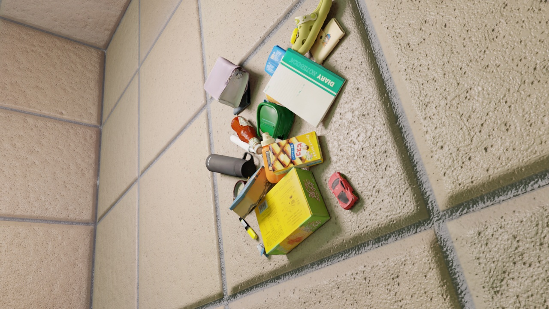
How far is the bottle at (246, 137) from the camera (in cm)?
131.9
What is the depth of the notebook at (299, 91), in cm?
110.3
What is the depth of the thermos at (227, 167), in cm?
138.3
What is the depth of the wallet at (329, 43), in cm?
111.8
